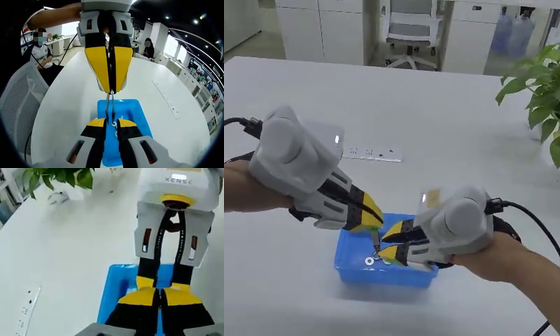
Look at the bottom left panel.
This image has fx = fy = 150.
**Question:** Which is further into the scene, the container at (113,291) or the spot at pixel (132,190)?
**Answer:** As for the container at (113,291) and the spot at pixel (132,190), the farther away is the spot at pixel (132,190).

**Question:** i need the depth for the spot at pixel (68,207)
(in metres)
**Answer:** The spot at pixel (68,207) sits 0.609 m from the camera.

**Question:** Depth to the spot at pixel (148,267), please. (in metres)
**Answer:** The camera is separated from the spot at pixel (148,267) by 0.168 m.

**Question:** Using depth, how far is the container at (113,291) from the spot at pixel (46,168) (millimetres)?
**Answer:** The 3D distance between the container at (113,291) and the spot at pixel (46,168) comes to 465 mm.

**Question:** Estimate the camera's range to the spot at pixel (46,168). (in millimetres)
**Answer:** The spot at pixel (46,168) sits 460 mm from the camera.

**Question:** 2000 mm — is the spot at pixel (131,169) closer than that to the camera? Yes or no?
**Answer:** Yes.

